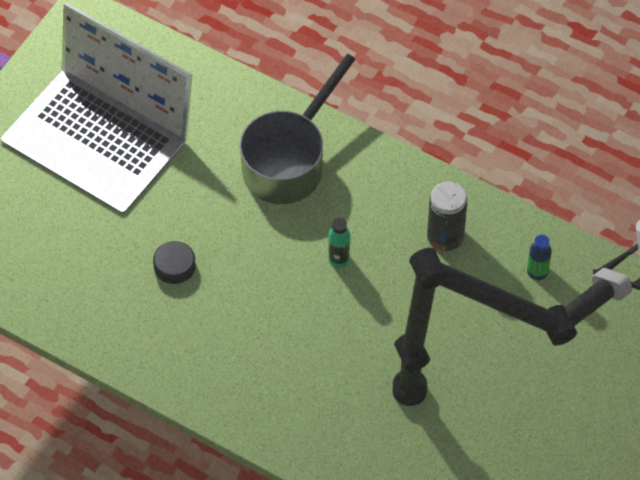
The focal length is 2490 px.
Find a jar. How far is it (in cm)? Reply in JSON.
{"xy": [447, 216], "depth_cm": 491.2}
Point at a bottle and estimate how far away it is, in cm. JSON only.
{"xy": [539, 258], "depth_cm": 492.2}
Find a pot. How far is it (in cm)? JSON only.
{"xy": [287, 149], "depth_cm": 515.3}
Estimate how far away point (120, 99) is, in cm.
519.1
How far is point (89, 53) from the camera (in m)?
5.15
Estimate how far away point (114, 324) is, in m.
4.93
